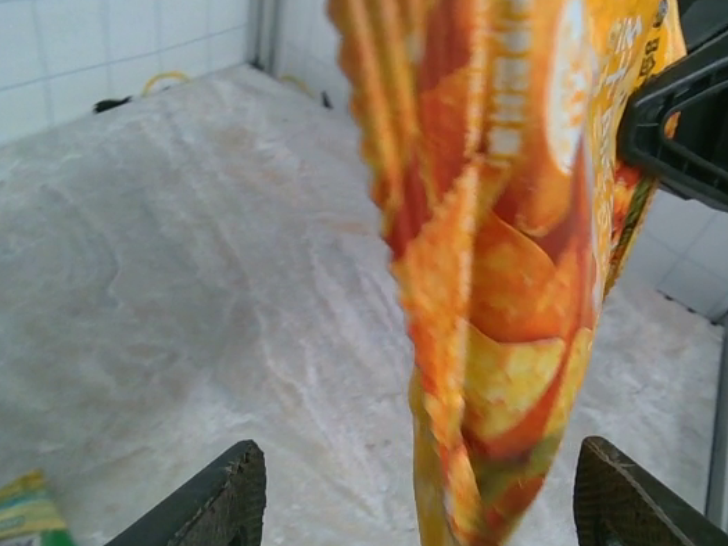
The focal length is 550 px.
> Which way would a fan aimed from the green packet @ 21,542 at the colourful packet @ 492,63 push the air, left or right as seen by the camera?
right
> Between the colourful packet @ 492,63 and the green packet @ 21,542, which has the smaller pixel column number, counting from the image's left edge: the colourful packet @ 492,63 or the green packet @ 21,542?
the green packet
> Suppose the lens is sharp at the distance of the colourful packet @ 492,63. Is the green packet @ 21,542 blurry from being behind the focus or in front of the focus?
behind the focus
